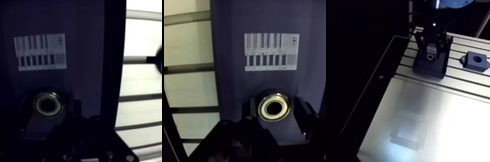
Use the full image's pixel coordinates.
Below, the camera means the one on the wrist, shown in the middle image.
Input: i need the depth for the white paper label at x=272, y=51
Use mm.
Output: The white paper label at x=272, y=51 sits about 155 millimeters away.
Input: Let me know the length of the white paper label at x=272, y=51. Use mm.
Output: My estimate is 50 millimeters.
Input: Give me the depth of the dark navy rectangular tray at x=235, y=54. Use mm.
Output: It's roughly 154 millimeters from the lens.
